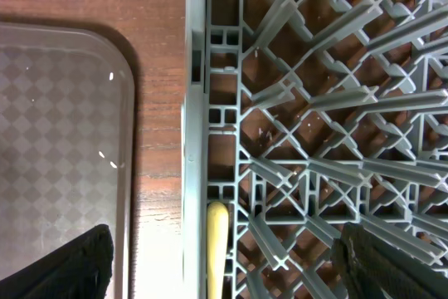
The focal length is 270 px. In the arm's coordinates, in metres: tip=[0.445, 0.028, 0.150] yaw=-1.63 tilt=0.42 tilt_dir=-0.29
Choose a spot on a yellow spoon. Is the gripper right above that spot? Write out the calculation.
Yellow spoon: pixel (216, 211)
Spot straight below the gripper: (209, 204)
Error right in the picture: about 0.010 m
Error up in the picture: about -0.021 m
Picture right, in the arm's axes = (cos(yaw), sin(yaw)) = (cos(-1.63), sin(-1.63)) = (-0.059, -0.998)
Picture up, in the arm's axes = (-sin(yaw), cos(yaw)) = (0.998, -0.059)
Move = error right * picture right + error up * picture up = 0.010 * (-0.059, -0.998) + (-0.021) * (0.998, -0.059) = (-0.022, -0.009) m
Target = tip + move = (0.445, 0.028) + (-0.022, -0.009) = (0.423, 0.019) m
Length of the move = sqrt((-0.022)^2 + (-0.009)^2) = 0.024 m
Lined up (within 0.02 m)? 0.024 >= 0.02, so no
